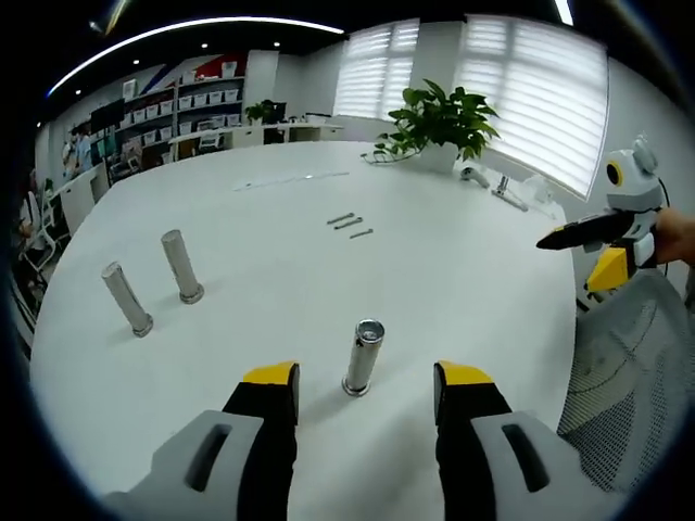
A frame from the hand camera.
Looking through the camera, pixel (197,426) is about 4.7 cm away.
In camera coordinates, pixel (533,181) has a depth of 103.2 cm.
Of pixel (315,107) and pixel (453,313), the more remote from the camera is pixel (315,107).
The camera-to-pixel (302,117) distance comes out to 344.3 cm.
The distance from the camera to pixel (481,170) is 119.5 cm.
